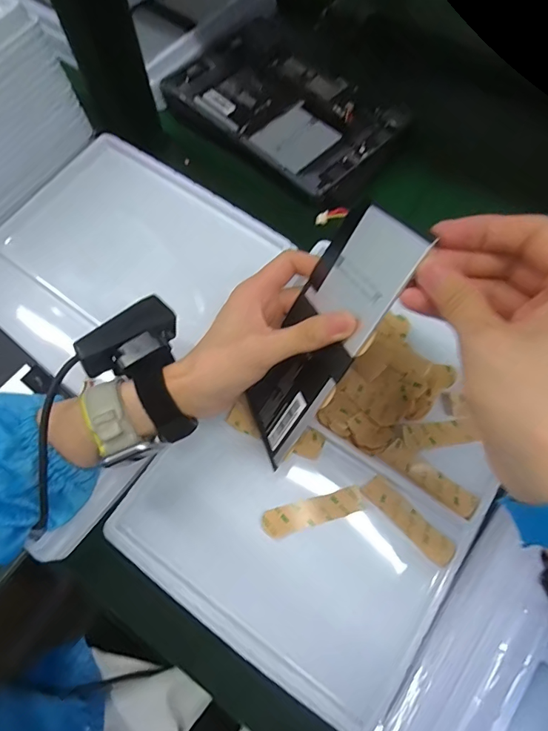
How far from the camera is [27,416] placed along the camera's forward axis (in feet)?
0.938

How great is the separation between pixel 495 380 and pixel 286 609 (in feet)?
0.893

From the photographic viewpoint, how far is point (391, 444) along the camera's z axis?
346mm

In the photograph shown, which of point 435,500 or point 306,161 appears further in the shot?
point 306,161

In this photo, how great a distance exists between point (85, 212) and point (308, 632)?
0.462 meters

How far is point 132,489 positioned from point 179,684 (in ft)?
0.599

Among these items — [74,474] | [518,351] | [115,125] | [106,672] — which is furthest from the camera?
[115,125]

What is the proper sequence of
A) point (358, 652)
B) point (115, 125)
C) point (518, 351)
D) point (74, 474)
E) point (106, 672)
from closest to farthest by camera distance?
point (518, 351)
point (74, 474)
point (358, 652)
point (106, 672)
point (115, 125)

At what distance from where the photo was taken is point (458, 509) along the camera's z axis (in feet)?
1.090

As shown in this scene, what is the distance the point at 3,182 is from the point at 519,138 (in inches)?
29.76

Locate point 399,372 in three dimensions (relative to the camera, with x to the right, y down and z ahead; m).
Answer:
(0.107, 0.006, 0.368)

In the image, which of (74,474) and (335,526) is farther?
(335,526)

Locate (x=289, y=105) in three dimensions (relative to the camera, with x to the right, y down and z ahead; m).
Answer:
(0.018, -0.294, 0.488)

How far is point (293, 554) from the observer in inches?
14.53

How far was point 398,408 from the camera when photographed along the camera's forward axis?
0.357 m

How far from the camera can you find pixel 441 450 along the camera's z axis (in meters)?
0.351

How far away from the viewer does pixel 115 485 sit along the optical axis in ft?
1.114

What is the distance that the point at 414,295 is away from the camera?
0.232 m

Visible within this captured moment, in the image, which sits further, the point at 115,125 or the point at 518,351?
the point at 115,125

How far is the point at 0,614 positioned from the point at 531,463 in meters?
1.090

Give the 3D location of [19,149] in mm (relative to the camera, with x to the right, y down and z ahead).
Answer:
(-236, -200, 399)

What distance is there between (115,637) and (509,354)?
431 mm

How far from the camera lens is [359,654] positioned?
0.331 metres
